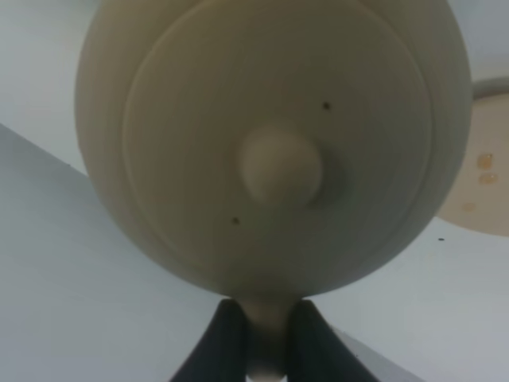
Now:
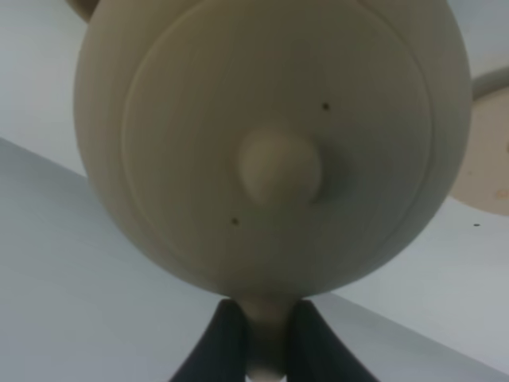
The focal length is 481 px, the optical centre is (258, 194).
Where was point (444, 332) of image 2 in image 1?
[399, 352]
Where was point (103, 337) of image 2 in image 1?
[59, 324]
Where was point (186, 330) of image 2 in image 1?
[145, 326]
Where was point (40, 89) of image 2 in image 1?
[28, 60]
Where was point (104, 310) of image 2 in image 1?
[63, 297]
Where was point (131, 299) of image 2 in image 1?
[92, 289]
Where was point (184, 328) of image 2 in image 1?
[144, 324]
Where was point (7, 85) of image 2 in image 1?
out of view
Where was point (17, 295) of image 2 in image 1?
out of view
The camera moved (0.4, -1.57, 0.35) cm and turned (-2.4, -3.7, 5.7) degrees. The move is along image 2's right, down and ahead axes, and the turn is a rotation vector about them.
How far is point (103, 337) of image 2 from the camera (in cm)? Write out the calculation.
Match in image 1: (59, 324)
Lens distortion: small
With the camera's turn undone = (59, 324) rotated by (2.4, 3.7, -5.7) degrees = (109, 317)
Parallax in y = 317 - 337 = -20 px
Pixels from centre = 317 - 194 = 123 px
Depth = (focal length * move down - pixels from centre * move ahead) / parallax = (481 * (-1.57) - 123 * 0.35) / (-20) = (-755.17 - 43.05) / (-20) = -798.22 / (-20) = 39.9 cm
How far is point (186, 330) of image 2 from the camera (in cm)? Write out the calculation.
Match in image 1: (145, 326)
Lens distortion: small
With the camera's turn undone = (145, 326) rotated by (2.4, 3.7, -5.7) degrees = (191, 312)
Parallax in y = 312 - 330 = -18 px
Pixels from centre = 312 - 194 = 118 px
Depth = (focal length * move down - pixels from centre * move ahead) / parallax = (481 * (-1.57) - 118 * 0.35) / (-18) = (-755.17 - 41.3) / (-18) = -796.47 / (-18) = 44.2 cm
